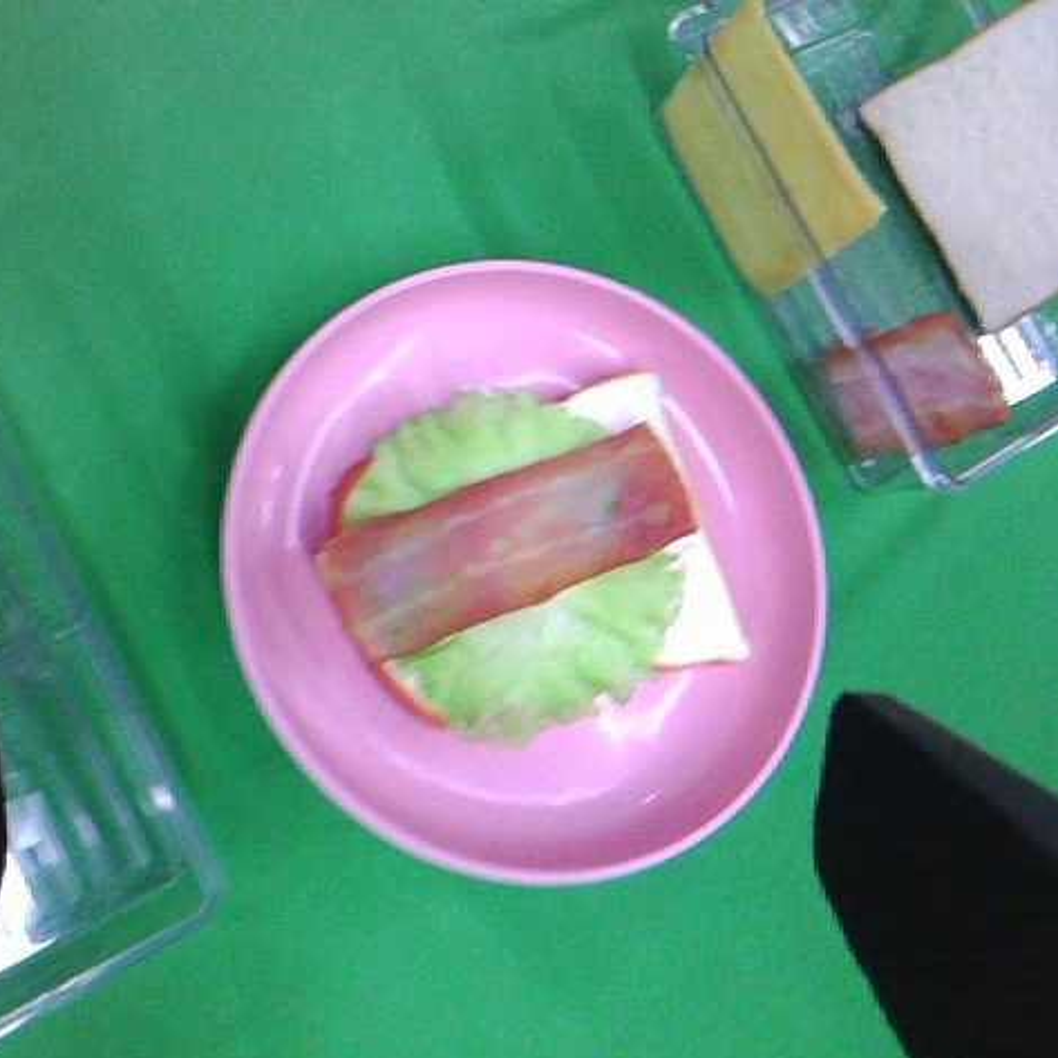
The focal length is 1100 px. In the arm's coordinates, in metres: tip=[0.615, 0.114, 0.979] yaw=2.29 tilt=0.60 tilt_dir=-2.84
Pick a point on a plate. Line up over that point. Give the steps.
Plate: pixel (609, 792)
Where the gripper would land: (185, 712)
Offset right in the image ≈ 0.142 m
Offset up in the image ≈ -0.026 m
Image right, in the arm's axes = (cos(yaw), sin(yaw)) = (cos(2.29), sin(2.29)) = (-0.659, 0.752)
Image up, in the arm's axes = (-sin(yaw), cos(yaw)) = (-0.752, -0.659)
Move = offset right × image right + offset up × image up = 0.142 × (-0.659, 0.752) + (-0.026) × (-0.752, -0.659) = (-0.074, 0.124) m
Goal = tip + move = (0.615, 0.114) + (-0.074, 0.124) = (0.541, 0.238) m
Length of the move = √((-0.074)² + 0.124²) = 0.144 m
Lined up to begin with (within 0.02 m)? 0.144 ≥ 0.02, so no
